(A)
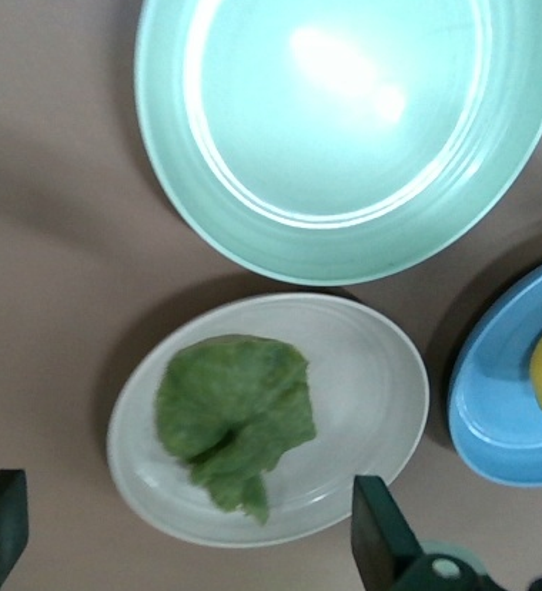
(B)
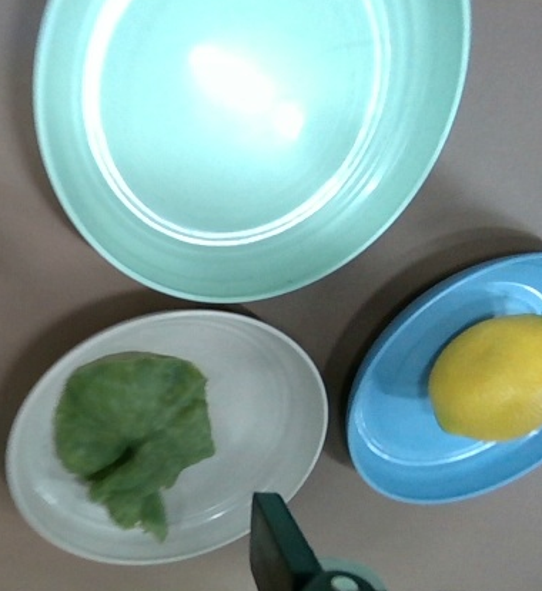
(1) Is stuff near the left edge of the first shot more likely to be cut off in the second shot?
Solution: Yes.
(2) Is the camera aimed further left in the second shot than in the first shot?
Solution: No.
